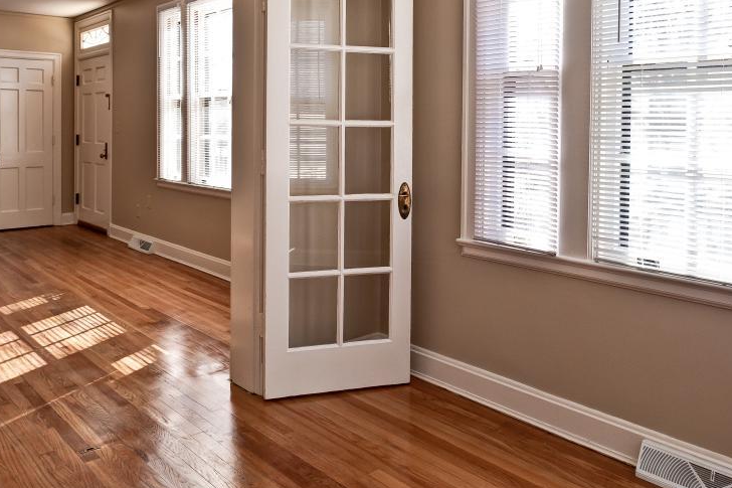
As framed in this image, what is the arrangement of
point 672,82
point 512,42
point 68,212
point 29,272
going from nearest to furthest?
1. point 672,82
2. point 512,42
3. point 29,272
4. point 68,212

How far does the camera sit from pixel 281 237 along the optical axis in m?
3.38

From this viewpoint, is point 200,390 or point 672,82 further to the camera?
point 200,390

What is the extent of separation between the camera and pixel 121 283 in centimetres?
582

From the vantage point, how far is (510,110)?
3315 millimetres

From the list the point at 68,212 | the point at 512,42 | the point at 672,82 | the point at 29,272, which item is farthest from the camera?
the point at 68,212

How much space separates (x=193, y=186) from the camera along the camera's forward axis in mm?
6351

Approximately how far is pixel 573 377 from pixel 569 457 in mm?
349

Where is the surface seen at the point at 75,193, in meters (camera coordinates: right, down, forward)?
(-3.90, -0.68, 9.12)

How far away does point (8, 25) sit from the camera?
831 cm

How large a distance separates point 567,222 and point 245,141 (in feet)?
5.11

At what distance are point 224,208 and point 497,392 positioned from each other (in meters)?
3.30

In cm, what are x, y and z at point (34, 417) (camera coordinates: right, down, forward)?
(-152, 79, 311)

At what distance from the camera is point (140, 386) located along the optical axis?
3.53 m

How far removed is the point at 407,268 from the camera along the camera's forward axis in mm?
3697

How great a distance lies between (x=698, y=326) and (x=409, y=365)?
58.5 inches

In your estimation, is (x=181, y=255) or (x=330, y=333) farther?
(x=181, y=255)

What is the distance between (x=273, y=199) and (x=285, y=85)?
55 cm

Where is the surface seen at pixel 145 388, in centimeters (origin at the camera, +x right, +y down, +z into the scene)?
(-112, 74, 351)

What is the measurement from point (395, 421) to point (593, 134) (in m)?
1.52

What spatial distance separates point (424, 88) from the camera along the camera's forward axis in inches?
146

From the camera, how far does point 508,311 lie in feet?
11.2

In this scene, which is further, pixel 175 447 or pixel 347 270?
pixel 347 270
